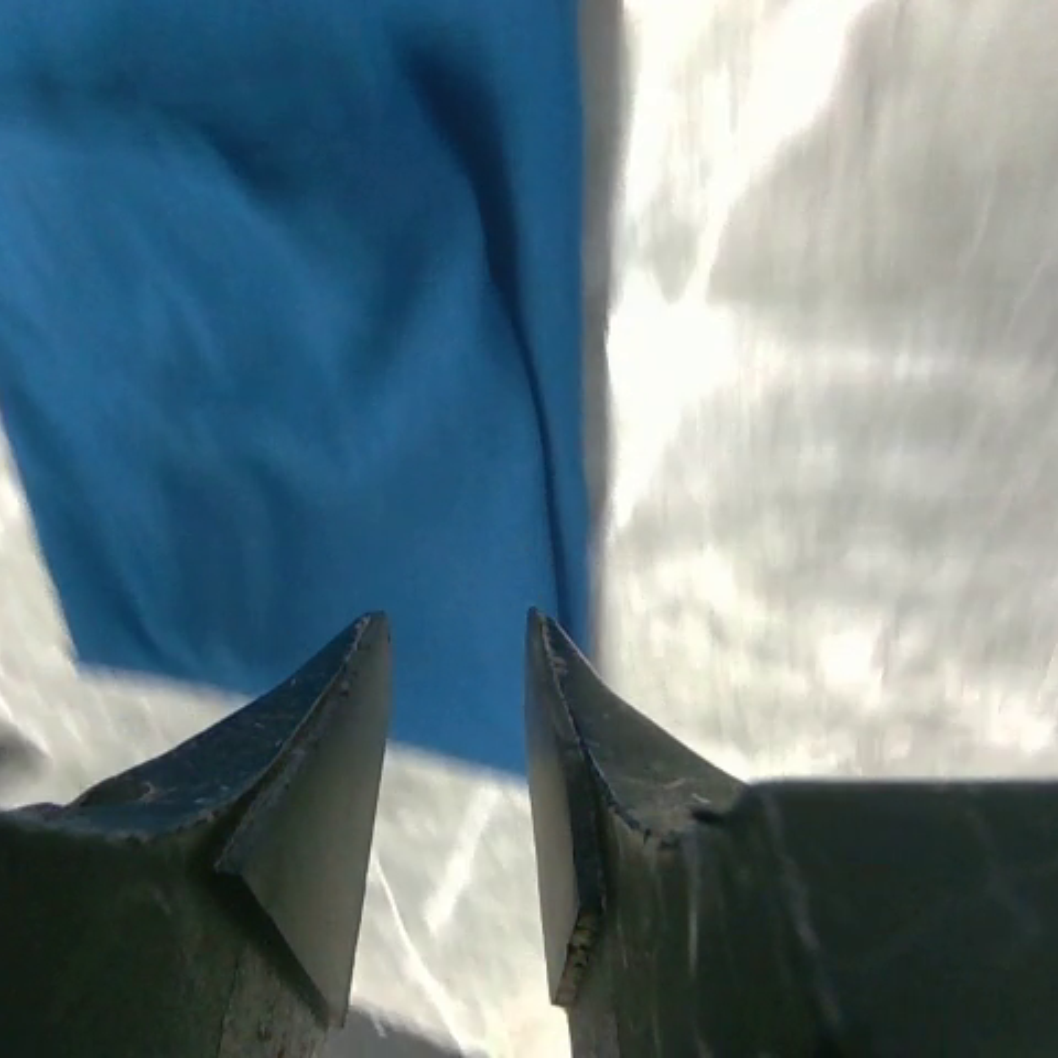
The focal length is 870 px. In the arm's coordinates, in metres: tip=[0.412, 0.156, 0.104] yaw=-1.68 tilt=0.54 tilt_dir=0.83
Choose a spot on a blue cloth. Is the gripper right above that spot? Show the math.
Blue cloth: pixel (254, 243)
Going straight down, the gripper lands at: (622, 427)
Error right in the image ≈ -0.097 m
Error up in the image ≈ 0.039 m
Image right, in the arm's axes = (cos(yaw), sin(yaw)) = (cos(-1.68), sin(-1.68)) = (-0.109, -0.994)
Image up, in the arm's axes = (-sin(yaw), cos(yaw)) = (0.994, -0.109)
Move = error right × image right + error up × image up = -0.097 × (-0.109, -0.994) + 0.039 × (0.994, -0.109) = (0.049, 0.092) m
Goal = tip + move = (0.412, 0.156) + (0.049, 0.092) = (0.461, 0.248) m
Length of the move = √(0.049² + 0.092²) = 0.104 m
Lined up (within 0.02 m)? 0.104 ≥ 0.02, so no
